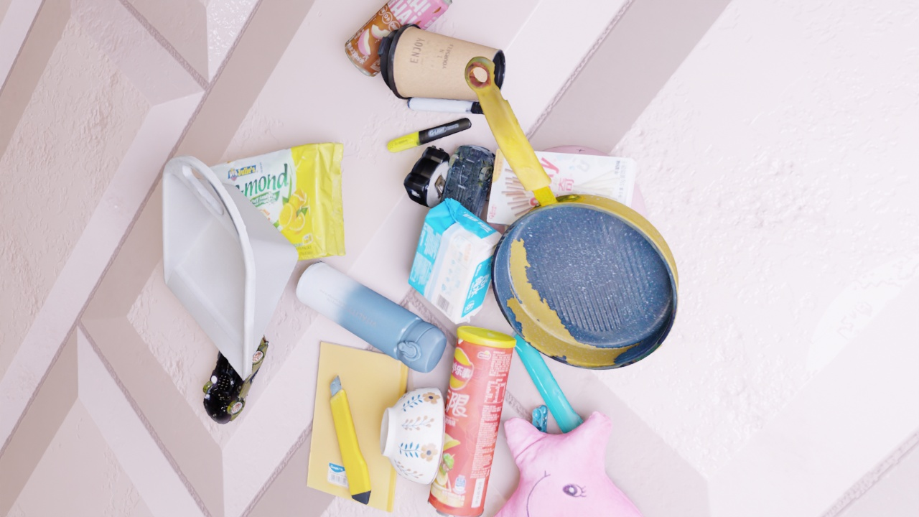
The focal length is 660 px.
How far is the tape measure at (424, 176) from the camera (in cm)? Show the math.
Edge pixels: (436, 147), (418, 203)
Real span across the line of sight ~ 7.4 cm
Span in pixels = sqrt((436 - 418)**2 + (203 - 147)**2) = 59 px
Depth = focal length * real span / span in pixels = 660 * 7.4 / 59 = 82.8 cm
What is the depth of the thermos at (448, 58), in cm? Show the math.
Edge pixels: (379, 60), (504, 63)
Real span across the line of sight ~ 15.3 cm
Span in pixels = sqrt((504 - 379)**2 + (63 - 60)**2) = 125 px
Depth = focal length * real span / span in pixels = 660 * 15.3 / 125 = 80.8 cm
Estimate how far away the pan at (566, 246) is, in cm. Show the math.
Edge pixels: (465, 77), (676, 294)
Real span across the line of sight ~ 30.3 cm
Span in pixels = sqrt((676 - 465)**2 + (294 - 77)**2) = 303 px
Depth = focal length * real span / span in pixels = 660 * 30.3 / 303 = 66.0 cm
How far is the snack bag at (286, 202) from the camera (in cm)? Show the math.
Edge pixels: (212, 170), (341, 171)
Real span across the line of sight ~ 18.5 cm
Span in pixels = sqrt((341 - 212)**2 + (171 - 170)**2) = 129 px
Depth = focal length * real span / span in pixels = 660 * 18.5 / 129 = 94.7 cm
